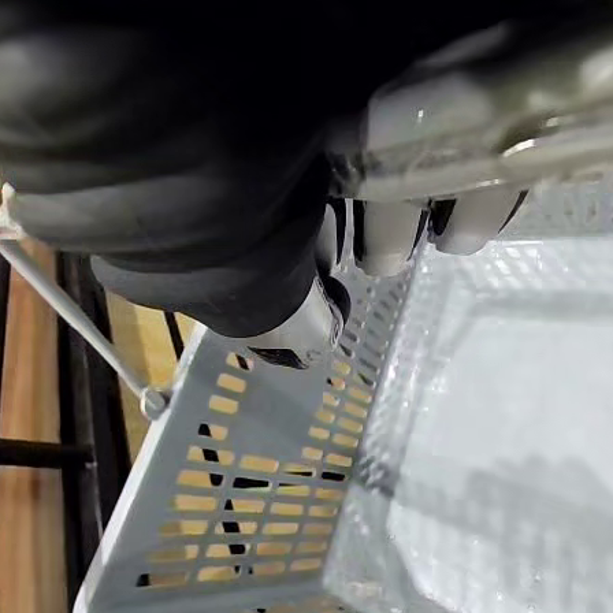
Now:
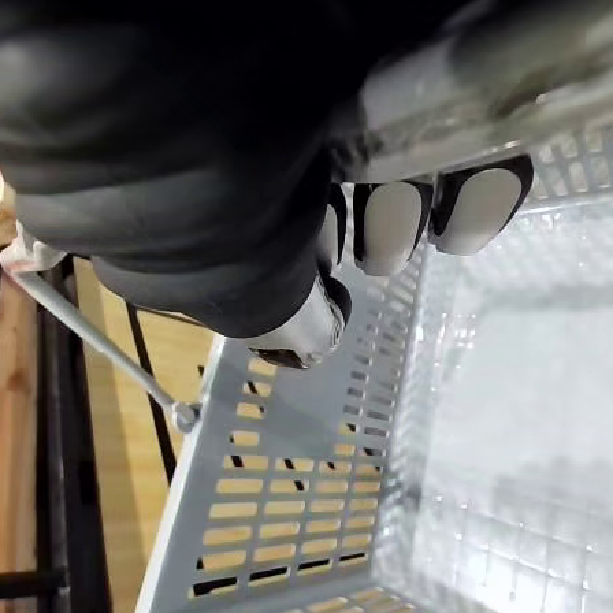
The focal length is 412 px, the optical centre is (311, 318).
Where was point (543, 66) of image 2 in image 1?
on the gripper
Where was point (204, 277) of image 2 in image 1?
on the gripper
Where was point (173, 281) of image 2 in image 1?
on the gripper
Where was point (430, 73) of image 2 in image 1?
moved
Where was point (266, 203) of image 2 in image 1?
on the gripper
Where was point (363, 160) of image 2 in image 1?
on the gripper
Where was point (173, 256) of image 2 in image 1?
on the gripper
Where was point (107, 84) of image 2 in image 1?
on the gripper
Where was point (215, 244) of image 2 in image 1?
on the gripper
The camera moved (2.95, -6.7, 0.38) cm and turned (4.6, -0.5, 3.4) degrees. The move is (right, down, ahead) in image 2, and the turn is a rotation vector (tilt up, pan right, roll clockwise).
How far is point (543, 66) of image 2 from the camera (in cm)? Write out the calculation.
Match in image 1: it moves with the camera, so can't triangulate
Depth ≈ 5.1 cm
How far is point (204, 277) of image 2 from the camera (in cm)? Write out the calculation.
Match in image 1: it moves with the camera, so can't triangulate
Depth ≈ 6.9 cm
